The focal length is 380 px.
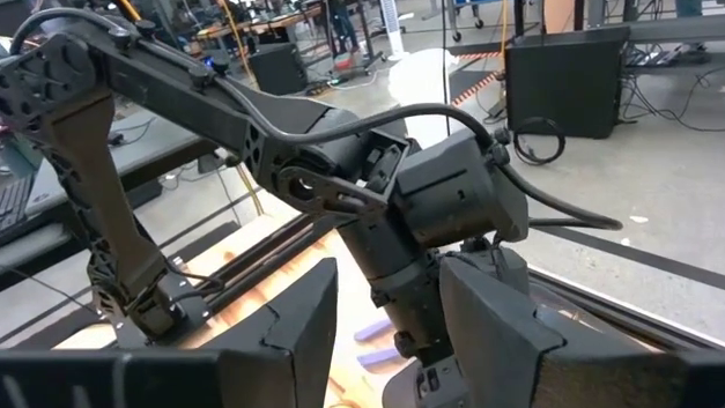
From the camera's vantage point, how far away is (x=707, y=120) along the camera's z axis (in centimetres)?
212.2

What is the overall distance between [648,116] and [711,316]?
1.52m

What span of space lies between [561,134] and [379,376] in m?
2.05

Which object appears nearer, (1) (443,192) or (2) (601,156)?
(1) (443,192)

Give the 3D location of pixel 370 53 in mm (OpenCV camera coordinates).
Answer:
(99, -1881, 4708)

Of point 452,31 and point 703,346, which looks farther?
point 452,31

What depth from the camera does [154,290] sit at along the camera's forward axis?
20.27 inches

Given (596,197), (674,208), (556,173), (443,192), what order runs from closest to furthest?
(443,192) < (674,208) < (596,197) < (556,173)

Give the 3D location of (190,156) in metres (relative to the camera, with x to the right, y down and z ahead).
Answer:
(-0.427, -0.117, 0.923)

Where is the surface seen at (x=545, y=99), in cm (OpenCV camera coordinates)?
(107.4, -61.2, 221.5)

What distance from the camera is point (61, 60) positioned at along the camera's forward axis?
26.5 cm

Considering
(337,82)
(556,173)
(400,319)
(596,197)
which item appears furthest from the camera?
(337,82)

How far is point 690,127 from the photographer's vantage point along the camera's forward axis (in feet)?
6.91

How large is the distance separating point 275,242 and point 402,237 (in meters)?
0.44

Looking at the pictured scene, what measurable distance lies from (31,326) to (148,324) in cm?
212.6

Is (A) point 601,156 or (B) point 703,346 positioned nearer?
(B) point 703,346

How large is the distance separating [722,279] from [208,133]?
1761 millimetres

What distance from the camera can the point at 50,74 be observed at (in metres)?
0.27

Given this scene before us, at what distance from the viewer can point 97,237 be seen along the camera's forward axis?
0.42 meters

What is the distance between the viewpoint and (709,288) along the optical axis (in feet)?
4.28

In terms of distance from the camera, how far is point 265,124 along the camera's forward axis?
24.0 centimetres

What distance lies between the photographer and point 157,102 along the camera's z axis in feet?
0.87

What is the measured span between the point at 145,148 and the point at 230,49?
4519 mm
